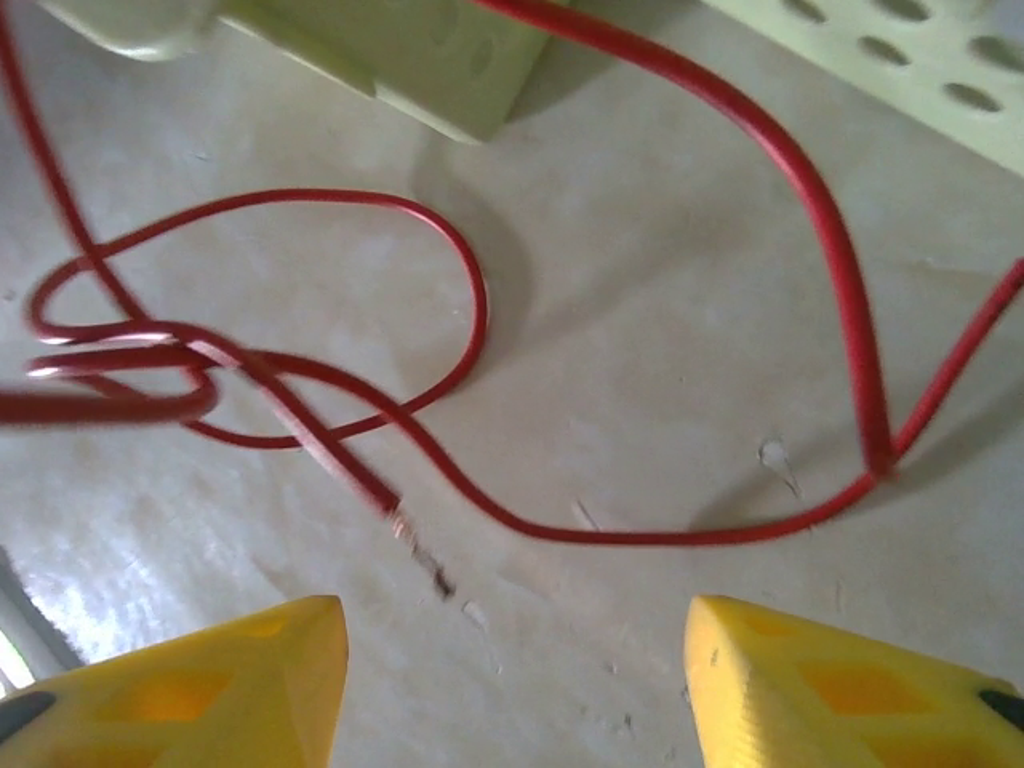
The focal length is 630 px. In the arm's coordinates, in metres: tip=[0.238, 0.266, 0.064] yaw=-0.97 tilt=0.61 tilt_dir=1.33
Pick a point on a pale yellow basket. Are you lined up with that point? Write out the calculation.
Pale yellow basket: at (944, 60)
Going straight down, the gripper lands at: (613, 545)
Error right in the picture ≈ 0.057 m
Error up in the picture ≈ 0.082 m
Picture right, in the arm's axes = (cos(yaw), sin(yaw)) = (cos(-0.97), sin(-0.97)) = (0.565, -0.825)
Picture up, in the arm's axes = (-sin(yaw), cos(yaw)) = (0.825, 0.565)
Move = error right × picture right + error up × picture up = 0.057 × (0.565, -0.825) + 0.082 × (0.825, 0.565) = (0.100, -0.001) m
Target = tip + move = (0.238, 0.266) + (0.100, -0.001) = (0.338, 0.265) m
Length of the move = √(0.100² + (-0.001)²) = 0.100 m
Lined up (within 0.02 m)? 0.100 ≥ 0.02, so no
